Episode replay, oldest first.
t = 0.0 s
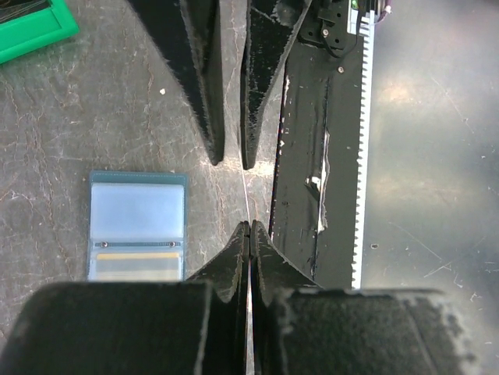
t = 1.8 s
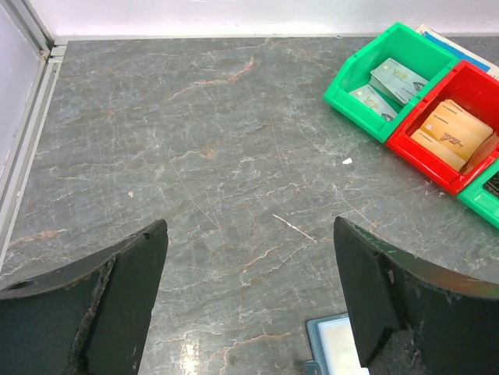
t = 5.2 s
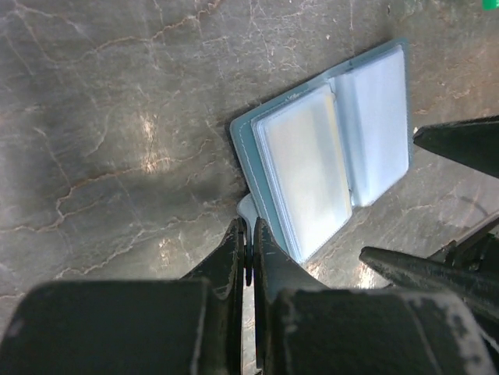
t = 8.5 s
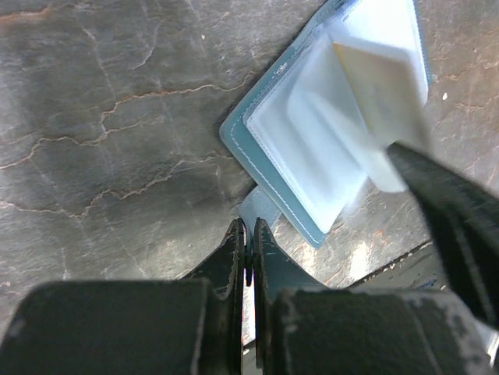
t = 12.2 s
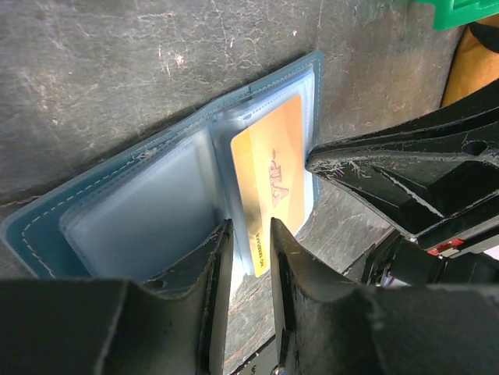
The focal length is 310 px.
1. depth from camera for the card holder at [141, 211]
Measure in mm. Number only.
108
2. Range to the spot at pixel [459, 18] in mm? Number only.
230
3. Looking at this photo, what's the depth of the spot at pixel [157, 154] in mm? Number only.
110
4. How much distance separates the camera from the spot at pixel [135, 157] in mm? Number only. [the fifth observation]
104
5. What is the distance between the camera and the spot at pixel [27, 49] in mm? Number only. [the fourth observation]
95
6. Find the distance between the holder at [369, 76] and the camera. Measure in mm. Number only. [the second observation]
539
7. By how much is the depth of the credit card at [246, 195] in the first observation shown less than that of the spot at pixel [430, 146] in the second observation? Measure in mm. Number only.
95
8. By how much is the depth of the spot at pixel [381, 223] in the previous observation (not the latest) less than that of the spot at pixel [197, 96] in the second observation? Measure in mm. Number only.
257
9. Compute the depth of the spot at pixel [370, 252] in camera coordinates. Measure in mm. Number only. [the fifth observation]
403
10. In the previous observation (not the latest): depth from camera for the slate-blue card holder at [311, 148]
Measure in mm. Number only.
175
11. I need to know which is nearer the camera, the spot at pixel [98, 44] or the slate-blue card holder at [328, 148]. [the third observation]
spot at pixel [98, 44]
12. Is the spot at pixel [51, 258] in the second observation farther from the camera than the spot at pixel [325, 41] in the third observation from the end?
Yep
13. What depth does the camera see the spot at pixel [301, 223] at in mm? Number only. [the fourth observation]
188
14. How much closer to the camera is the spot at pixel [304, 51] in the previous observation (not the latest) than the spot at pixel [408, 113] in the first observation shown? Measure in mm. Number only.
292
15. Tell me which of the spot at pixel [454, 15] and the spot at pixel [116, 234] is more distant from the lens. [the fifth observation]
spot at pixel [454, 15]
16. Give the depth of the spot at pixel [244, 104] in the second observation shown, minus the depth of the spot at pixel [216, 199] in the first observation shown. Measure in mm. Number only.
141
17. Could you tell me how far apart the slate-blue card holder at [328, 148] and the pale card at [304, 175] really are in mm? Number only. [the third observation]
26
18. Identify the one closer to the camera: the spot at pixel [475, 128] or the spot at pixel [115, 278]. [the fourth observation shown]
spot at pixel [115, 278]
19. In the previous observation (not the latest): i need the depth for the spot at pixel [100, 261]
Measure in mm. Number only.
128
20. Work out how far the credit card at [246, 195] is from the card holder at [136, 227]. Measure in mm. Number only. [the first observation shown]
132
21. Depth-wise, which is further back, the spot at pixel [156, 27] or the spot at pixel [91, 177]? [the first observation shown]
spot at pixel [91, 177]
